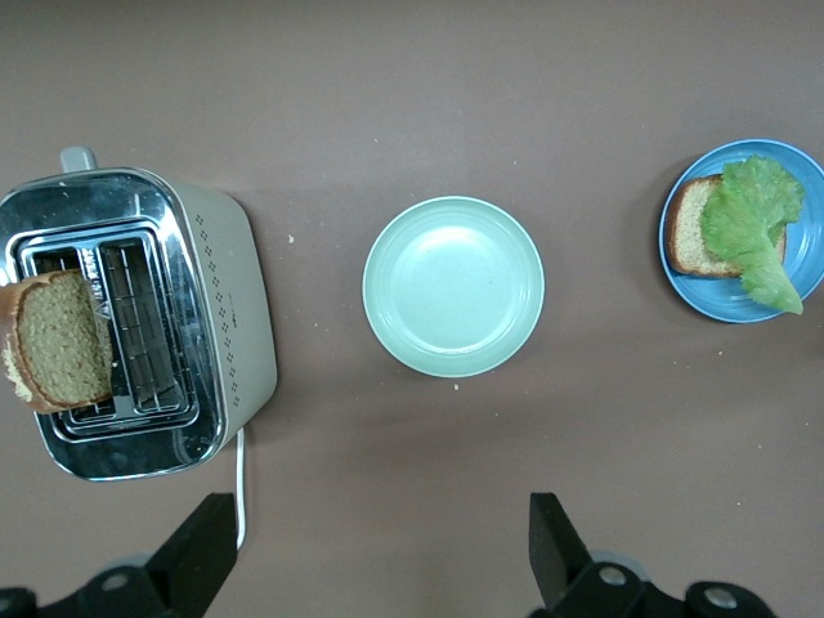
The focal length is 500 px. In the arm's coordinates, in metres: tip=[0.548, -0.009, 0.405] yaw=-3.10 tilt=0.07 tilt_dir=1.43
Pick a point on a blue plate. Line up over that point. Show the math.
Blue plate: at (453, 273)
Spot straight below the gripper: (411, 313)
Offset right in the image: about 0.049 m
Offset up in the image: about 0.044 m
Image right, in the arm's axes = (cos(yaw), sin(yaw)) = (cos(-3.10), sin(-3.10)) = (-0.999, -0.042)
Image up, in the arm's axes = (-sin(yaw), cos(yaw)) = (0.042, -0.999)
Move = offset right * image right + offset up * image up = 0.049 * (-0.999, -0.042) + 0.044 * (0.042, -0.999) = (-0.047, -0.046) m
Target = tip + move = (0.548, -0.009) + (-0.047, -0.046) = (0.501, -0.055) m
Distance to move = sqrt((-0.047)^2 + (-0.046)^2) = 0.066 m
Lined up already (within 0.02 m)? 0.066 >= 0.02, so no
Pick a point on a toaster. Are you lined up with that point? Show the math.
Toaster: at (164, 254)
Spot straight below the gripper: (411, 313)
Offset right in the image: about -0.185 m
Offset up in the image: about 0.078 m
Image right, in the arm's axes = (cos(yaw), sin(yaw)) = (cos(-3.10), sin(-3.10)) = (-0.999, -0.042)
Image up, in the arm's axes = (-sin(yaw), cos(yaw)) = (0.042, -0.999)
Move = offset right * image right + offset up * image up = -0.185 * (-0.999, -0.042) + 0.078 * (0.042, -0.999) = (0.188, -0.070) m
Target = tip + move = (0.548, -0.009) + (0.188, -0.070) = (0.736, -0.079) m
Distance to move = sqrt(0.188^2 + (-0.070)^2) = 0.201 m
Lined up (within 0.02 m)? 0.201 >= 0.02, so no
